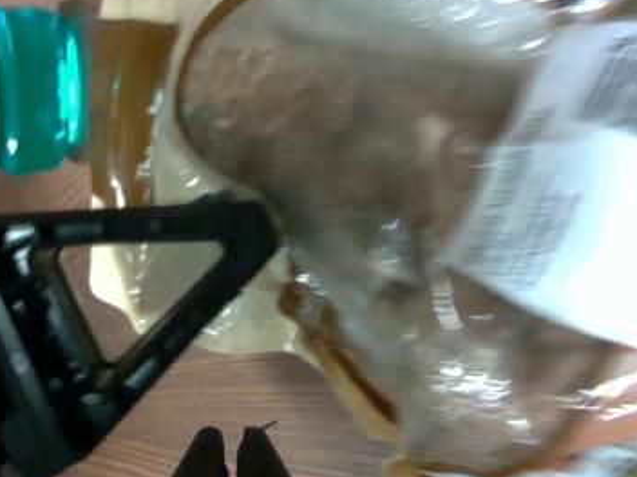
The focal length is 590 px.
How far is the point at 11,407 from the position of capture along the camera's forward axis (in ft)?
0.41

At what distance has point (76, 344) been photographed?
5.41 inches

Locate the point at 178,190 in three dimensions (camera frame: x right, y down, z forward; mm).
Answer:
(-43, -15, 177)

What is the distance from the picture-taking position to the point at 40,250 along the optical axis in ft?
0.44

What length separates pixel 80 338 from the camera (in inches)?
5.60

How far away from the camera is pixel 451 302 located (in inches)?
4.94

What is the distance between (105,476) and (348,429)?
22.5 cm

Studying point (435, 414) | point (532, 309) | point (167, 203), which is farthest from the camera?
point (167, 203)

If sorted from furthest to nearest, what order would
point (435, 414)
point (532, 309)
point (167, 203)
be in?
point (167, 203) → point (435, 414) → point (532, 309)

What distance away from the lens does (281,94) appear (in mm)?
146

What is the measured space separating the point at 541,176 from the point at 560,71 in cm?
1.9

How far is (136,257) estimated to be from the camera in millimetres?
202

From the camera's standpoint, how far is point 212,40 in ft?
0.53

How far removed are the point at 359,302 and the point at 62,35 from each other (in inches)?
7.61

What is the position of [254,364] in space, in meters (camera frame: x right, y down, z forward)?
(-0.024, 0.047, 0.218)

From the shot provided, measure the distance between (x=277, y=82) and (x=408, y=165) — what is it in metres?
0.04

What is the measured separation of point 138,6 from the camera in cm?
20.1

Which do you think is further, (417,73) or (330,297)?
(330,297)

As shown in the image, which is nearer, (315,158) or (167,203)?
(315,158)

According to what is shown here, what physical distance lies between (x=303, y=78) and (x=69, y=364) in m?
0.09

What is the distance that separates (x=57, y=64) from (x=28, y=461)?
0.605ft

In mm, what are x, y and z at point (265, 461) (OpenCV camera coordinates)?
(-7, 30, 77)
